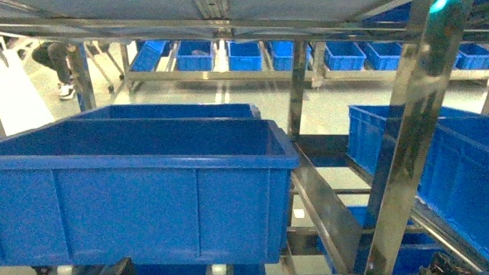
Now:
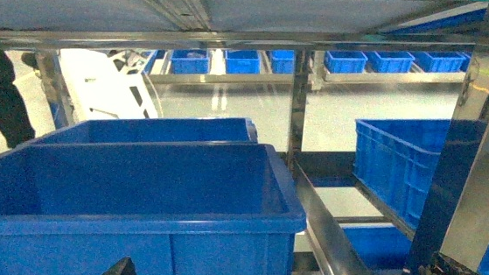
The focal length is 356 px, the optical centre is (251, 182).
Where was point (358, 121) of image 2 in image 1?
[350, 106]
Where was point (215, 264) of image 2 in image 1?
[229, 194]
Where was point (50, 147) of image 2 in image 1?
[82, 121]
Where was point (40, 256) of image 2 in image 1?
[96, 186]
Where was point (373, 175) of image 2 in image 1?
[363, 154]
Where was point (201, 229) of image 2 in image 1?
[220, 164]
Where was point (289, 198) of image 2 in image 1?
[286, 147]
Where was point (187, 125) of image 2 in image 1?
[198, 108]
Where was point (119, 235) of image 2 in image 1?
[157, 169]
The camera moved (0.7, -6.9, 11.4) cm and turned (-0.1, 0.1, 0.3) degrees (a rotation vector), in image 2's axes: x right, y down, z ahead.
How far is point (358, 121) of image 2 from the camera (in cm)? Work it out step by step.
Same point in image 1: (350, 106)
Lens distortion: small
Corrected for the turn = (350, 106) rotated by (0.1, -0.1, -0.3) degrees = (349, 105)
Disparity in y = 105 - 121 = -16 px
Pixels from centre = 105 - 182 = -77 px
Depth = (focal length * move down - pixels from centre * move ahead) / disparity = (356 * (-6.9) - (-77) * 11.4) / (-16) = (-2456.4 - (-877.8)) / (-16) = -1578.6 / (-16) = 98.7 cm
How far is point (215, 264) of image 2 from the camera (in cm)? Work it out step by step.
Same point in image 1: (229, 194)
Lens distortion: small
Corrected for the turn = (229, 194) rotated by (0.1, -0.1, -0.3) degrees = (228, 193)
Disparity in y = 193 - 264 = -71 px
Pixels from centre = 193 - 182 = 11 px
Depth = (focal length * move down - pixels from centre * move ahead) / disparity = (356 * (-6.9) - 11 * 11.4) / (-71) = (-2456.4 - 125.4) / (-71) = -2581.8 / (-71) = 36.4 cm
